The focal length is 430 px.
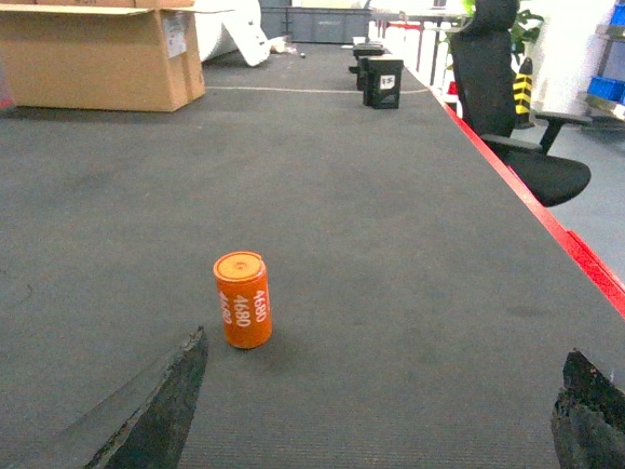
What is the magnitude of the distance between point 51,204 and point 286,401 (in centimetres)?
54.0

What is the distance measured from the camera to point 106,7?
1112 millimetres

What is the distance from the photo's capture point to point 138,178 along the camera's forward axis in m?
0.78

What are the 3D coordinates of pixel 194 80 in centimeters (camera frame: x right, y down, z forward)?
(-35.0, -45.9, 132.5)

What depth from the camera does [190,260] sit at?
1.768ft

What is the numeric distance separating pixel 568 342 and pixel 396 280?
0.18 m

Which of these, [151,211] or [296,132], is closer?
[151,211]

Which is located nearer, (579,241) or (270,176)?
(579,241)

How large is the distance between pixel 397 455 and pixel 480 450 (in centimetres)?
6.4

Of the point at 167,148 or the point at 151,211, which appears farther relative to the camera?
the point at 167,148

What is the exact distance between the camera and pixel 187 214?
0.66 metres

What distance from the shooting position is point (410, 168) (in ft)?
2.78

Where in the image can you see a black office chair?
(510, 91)

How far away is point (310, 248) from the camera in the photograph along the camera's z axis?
0.57 m

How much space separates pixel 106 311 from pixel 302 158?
53.1cm

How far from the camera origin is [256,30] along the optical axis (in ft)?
6.56

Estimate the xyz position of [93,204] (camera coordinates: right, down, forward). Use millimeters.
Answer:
(-340, -45, 687)

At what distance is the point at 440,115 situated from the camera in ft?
3.94

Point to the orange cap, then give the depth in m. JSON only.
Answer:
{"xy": [243, 300], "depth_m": 0.373}
